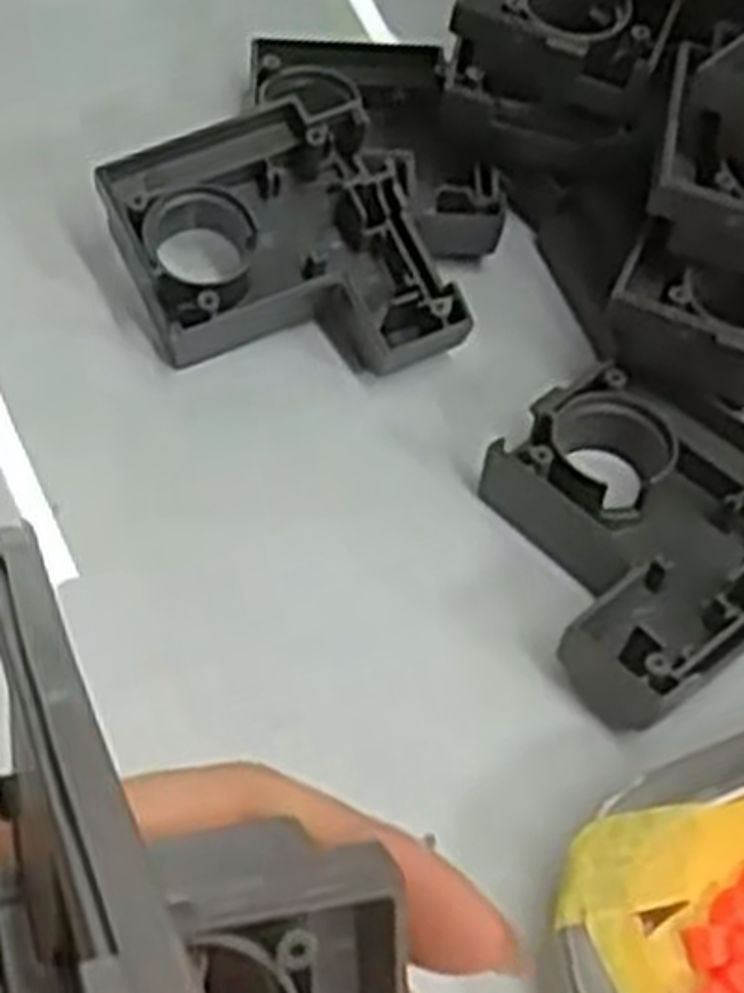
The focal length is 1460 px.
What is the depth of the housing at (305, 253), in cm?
39.8
